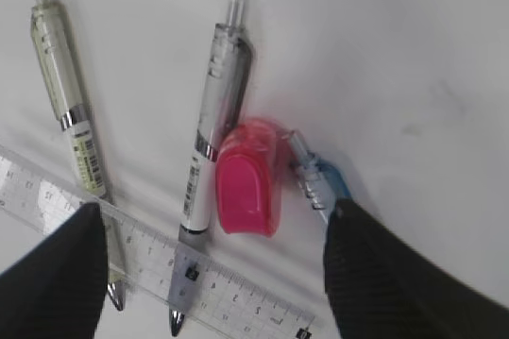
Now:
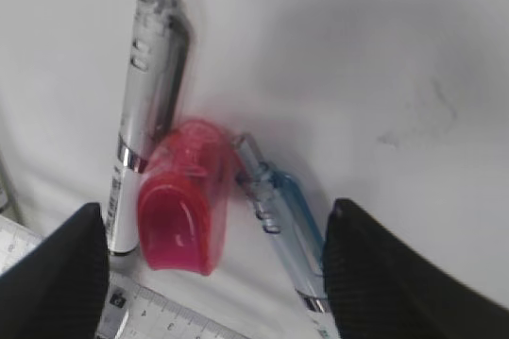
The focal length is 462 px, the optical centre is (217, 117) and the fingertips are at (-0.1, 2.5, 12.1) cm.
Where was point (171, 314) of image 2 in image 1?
[236, 286]
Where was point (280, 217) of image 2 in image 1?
[325, 196]
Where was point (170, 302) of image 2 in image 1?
[235, 274]
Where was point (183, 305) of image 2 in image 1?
[246, 277]
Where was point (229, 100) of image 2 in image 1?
[282, 103]
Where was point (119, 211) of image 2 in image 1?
[196, 193]
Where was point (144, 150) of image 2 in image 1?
[216, 142]
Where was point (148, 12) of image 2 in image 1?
[223, 36]
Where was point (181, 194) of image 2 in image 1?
[250, 162]
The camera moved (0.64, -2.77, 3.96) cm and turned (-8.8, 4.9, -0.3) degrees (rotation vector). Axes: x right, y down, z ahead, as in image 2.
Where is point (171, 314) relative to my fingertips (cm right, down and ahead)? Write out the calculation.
In image 1: (236, 286)
Lens distortion: small
With the camera's turn undone = (236, 286) rotated by (8.8, -4.9, 0.3) degrees = (196, 209)
Parallax in y = 209 − 314 = -105 px
Pixels from centre = 209 − 117 = 92 px
Depth = (focal length × move down − pixels from centre × move ahead) ÷ parallax = (462 × (-2.77) − 92 × 3.96) ÷ (-105) = (-1279.74 − 364.32) ÷ (-105) = -1644.06 ÷ (-105) = 15.7 cm
Right of the camera = (x − centre x) × depth ÷ focal length = (171 − 217) × 15.7 ÷ 462 = -1.6 cm
Down from the camera = (y − centre y) × depth ÷ focal length = (314 − 117) × 15.7 ÷ 462 = 6.7 cm
From the fingertips = (right, down, depth) − fingertips = (-1.6, 6.7, 15.7) − (-0.1, 2.5, 12.1) = (-1.5, 4.2, 3.6) cm
Is that point where the fingertips would close? no
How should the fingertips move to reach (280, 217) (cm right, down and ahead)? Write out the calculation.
In image 1: (325, 196)
Lens distortion: small
With the camera's turn undone = (325, 196) rotated by (8.8, -4.9, 0.3) degrees = (283, 124)
Parallax in y = 124 − 217 = -93 px
Pixels from centre = 124 − 117 = 7 px
Depth = (focal length × move down − pixels from centre × move ahead) ÷ parallax = (462 × (-2.77) − 7 × 3.96) ÷ (-93) = (-1279.74 − 27.72) ÷ (-93) = -1307.46 ÷ (-93) = 14.1 cm
Right of the camera = (x − centre x) × depth ÷ focal length = (280 − 217) × 14.1 ÷ 462 = 1.9 cm
Down from the camera = (y − centre y) × depth ÷ focal length = (217 − 117) × 14.1 ÷ 462 = 3.1 cm
From the fingertips = (right, down, depth) − fingertips = (1.9, 3.1, 14.1) − (-0.1, 2.5, 12.1) = (2.0, 0.6, 2.0) cm
Is that point where the fingertips would close? no
